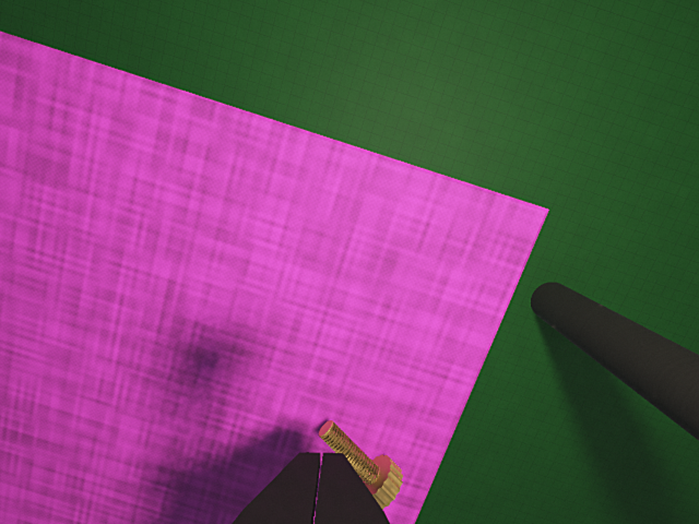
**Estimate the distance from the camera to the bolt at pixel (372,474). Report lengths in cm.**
approx. 22.0 cm

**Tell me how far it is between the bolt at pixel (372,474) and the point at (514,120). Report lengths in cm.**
approx. 78.8 cm

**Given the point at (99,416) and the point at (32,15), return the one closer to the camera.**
the point at (99,416)

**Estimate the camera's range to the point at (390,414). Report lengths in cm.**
approx. 23.2 cm

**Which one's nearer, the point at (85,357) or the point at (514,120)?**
the point at (85,357)

